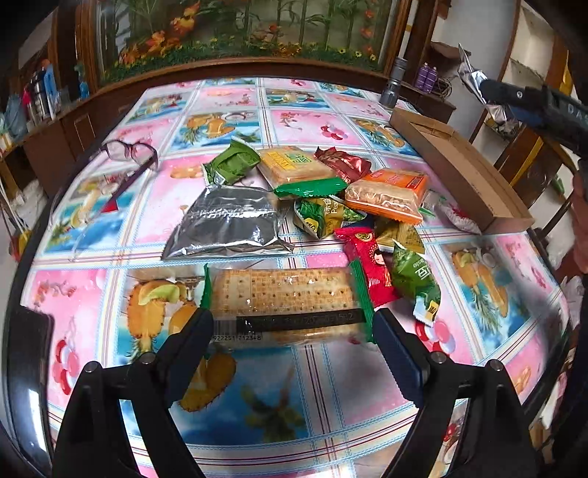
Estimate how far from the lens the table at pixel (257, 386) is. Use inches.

4.5 in

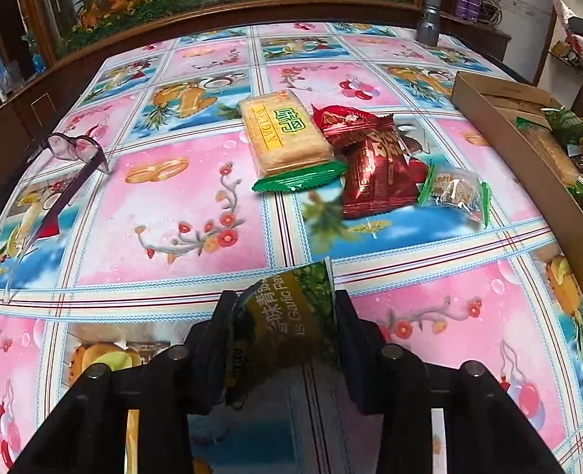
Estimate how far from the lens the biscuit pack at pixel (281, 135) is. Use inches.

7.1 in

